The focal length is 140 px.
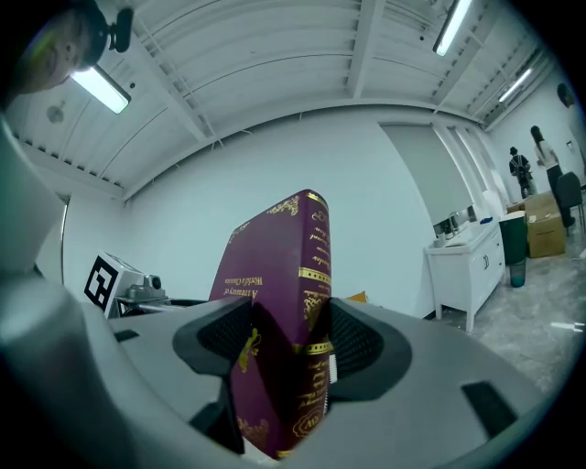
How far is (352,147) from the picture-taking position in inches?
51.98

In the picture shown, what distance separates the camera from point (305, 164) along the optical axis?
1335 millimetres

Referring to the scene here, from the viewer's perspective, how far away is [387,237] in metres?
1.148

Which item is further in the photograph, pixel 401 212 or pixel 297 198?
pixel 401 212

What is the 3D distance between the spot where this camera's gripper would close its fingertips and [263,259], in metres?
0.038

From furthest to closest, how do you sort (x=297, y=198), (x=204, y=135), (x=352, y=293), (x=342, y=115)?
1. (x=342, y=115)
2. (x=204, y=135)
3. (x=352, y=293)
4. (x=297, y=198)

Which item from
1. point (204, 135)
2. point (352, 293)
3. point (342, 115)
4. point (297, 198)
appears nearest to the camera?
point (297, 198)

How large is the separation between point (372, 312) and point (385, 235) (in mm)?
1371

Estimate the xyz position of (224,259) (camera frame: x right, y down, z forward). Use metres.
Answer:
(-0.091, 0.038, 0.176)

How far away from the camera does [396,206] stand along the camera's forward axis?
1.180 metres

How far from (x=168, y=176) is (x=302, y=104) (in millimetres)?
2064

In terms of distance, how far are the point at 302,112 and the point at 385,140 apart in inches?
42.41

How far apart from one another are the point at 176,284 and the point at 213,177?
4.426ft

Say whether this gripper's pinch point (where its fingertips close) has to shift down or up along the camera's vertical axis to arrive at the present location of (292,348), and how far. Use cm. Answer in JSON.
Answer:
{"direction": "down", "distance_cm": 2.6}

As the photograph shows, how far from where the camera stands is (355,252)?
45.77 inches

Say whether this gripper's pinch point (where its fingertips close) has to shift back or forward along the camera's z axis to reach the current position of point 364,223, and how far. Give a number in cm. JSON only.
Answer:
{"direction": "forward", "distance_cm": 108.5}

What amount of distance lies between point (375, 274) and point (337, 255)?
16.11 inches

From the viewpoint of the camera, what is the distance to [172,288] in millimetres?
1295

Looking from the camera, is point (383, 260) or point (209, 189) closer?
point (383, 260)

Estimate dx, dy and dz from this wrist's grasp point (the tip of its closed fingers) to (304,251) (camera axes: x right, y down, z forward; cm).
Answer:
(1.7, -3.8, 0.1)

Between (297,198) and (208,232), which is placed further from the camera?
(208,232)

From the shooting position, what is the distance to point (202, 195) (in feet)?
4.619

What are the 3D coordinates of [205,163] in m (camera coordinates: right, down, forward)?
(-1.086, -0.870, 1.478)

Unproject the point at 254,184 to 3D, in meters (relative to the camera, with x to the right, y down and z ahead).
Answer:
(-0.384, -0.491, 1.355)

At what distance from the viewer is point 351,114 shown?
139.7 cm

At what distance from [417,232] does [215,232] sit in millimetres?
2087

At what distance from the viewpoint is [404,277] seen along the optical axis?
107.3 cm
